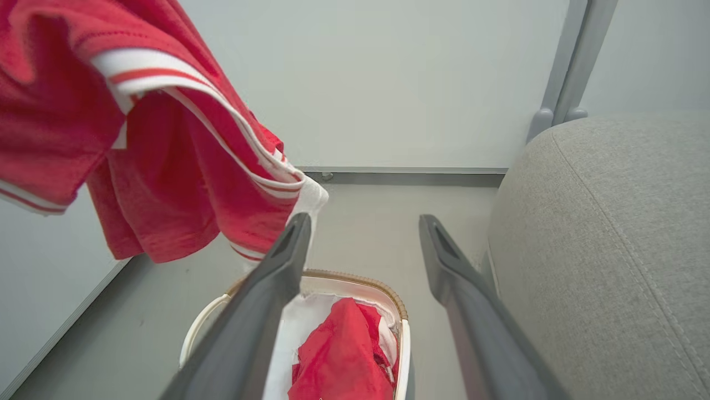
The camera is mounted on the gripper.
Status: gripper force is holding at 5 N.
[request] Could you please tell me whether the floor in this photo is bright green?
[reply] No, it is grey.
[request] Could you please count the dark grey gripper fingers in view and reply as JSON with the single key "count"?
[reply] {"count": 2}
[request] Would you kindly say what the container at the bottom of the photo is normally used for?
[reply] It is a basket, normally used for holding or storing items such as laundry.
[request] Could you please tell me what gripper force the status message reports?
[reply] The reported gripper force is 5 N.
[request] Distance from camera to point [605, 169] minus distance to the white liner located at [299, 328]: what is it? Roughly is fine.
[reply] about -20 cm
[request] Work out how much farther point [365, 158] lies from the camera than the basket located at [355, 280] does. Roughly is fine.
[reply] about 33 cm
